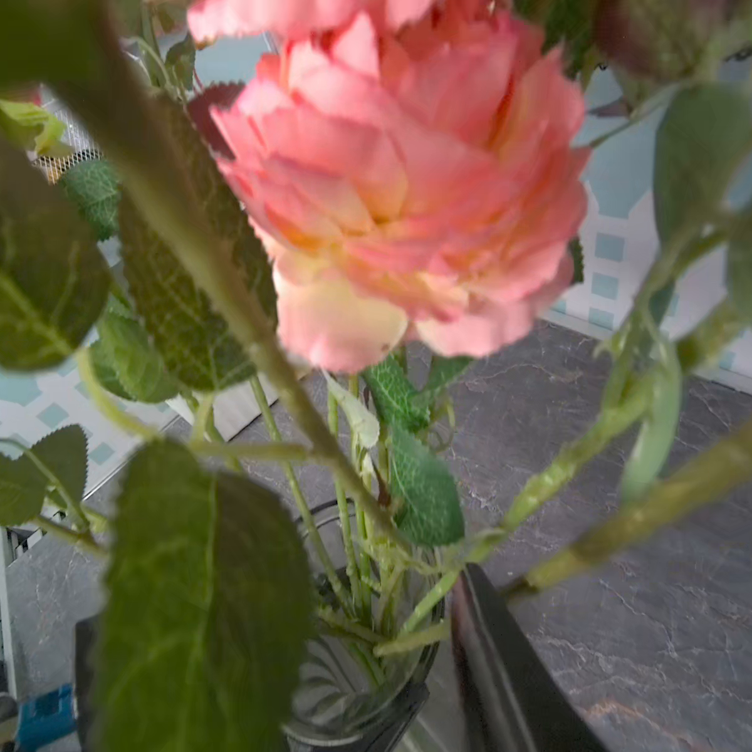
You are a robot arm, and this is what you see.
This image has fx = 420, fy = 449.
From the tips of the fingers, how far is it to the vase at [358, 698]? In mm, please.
30 millimetres in a straight line.
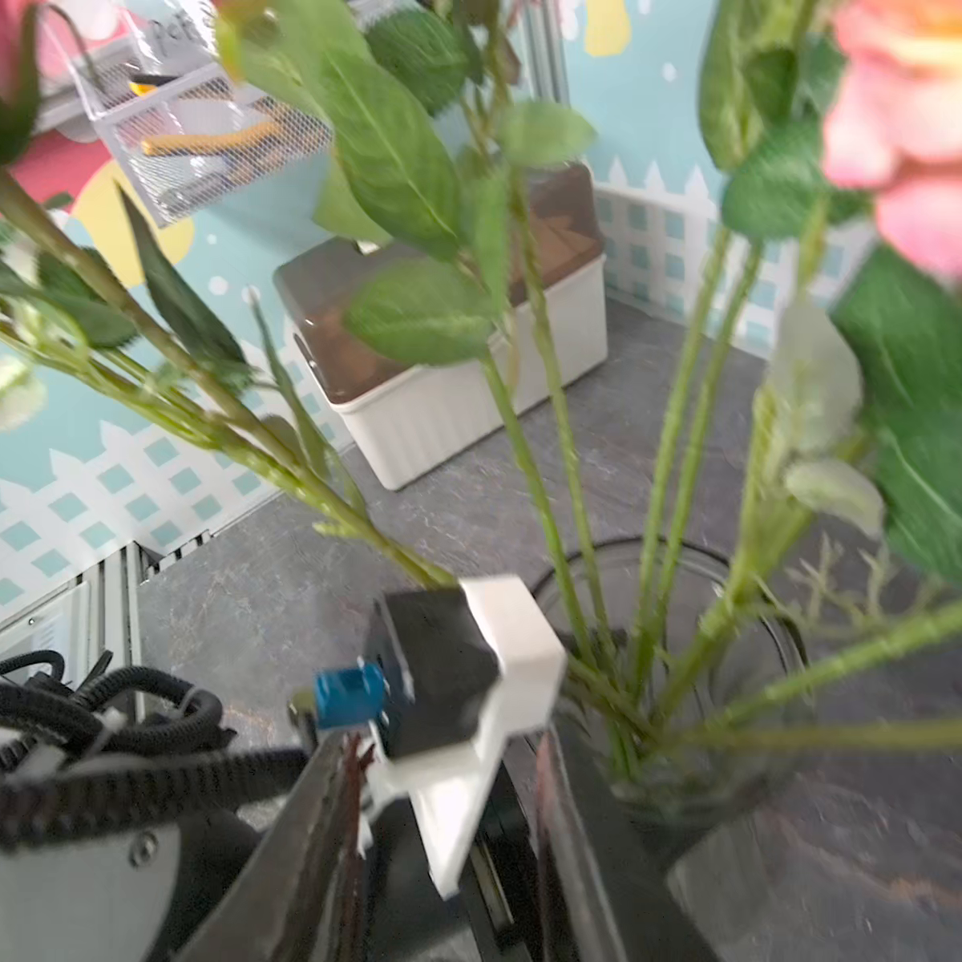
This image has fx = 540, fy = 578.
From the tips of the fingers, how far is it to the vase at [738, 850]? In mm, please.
320 millimetres in a straight line.
